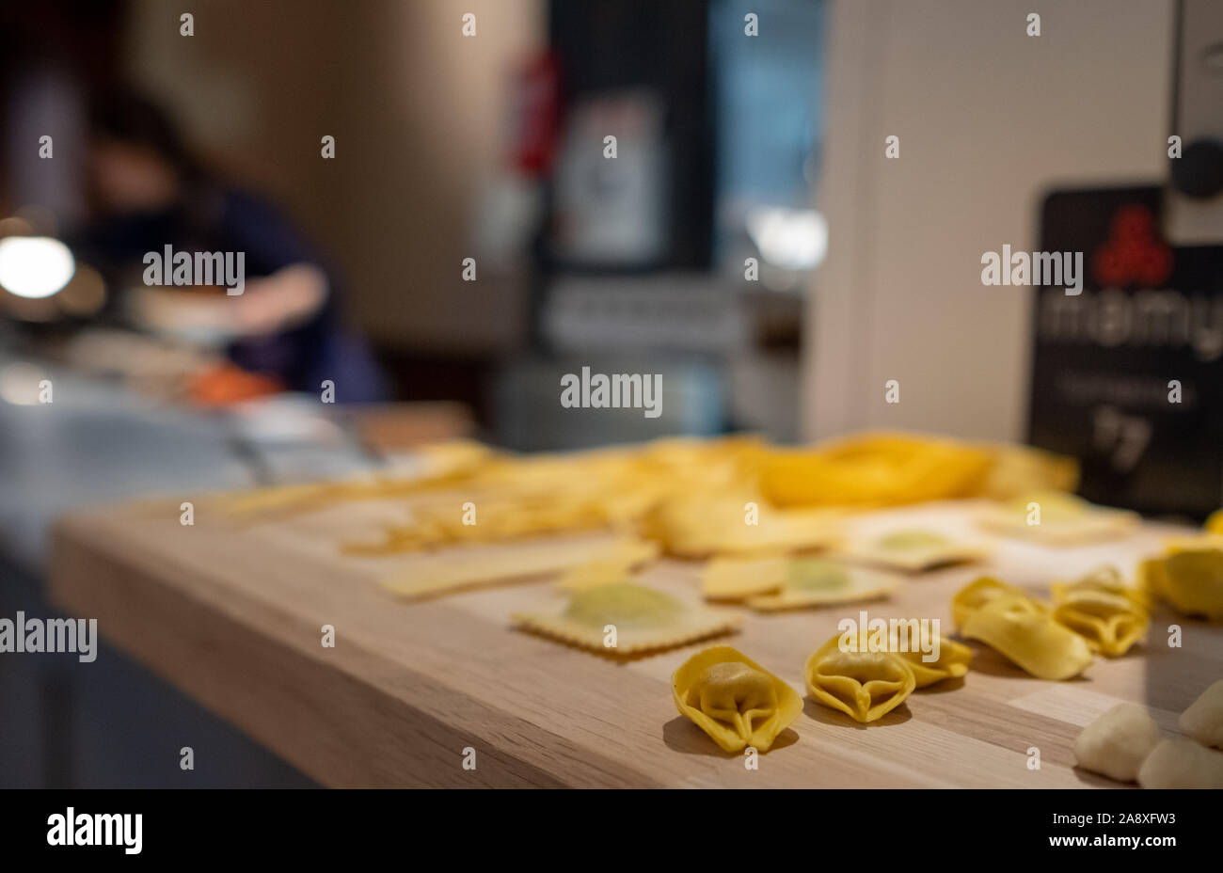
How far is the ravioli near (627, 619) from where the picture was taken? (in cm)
~46.4 centimeters.

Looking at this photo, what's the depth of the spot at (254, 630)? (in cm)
~47.8 centimeters.

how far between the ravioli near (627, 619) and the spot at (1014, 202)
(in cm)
~29.6 centimeters.

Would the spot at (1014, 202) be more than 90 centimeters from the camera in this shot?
No.

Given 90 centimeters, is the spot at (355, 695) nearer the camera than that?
Yes.

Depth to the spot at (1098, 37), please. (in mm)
~619 millimeters.

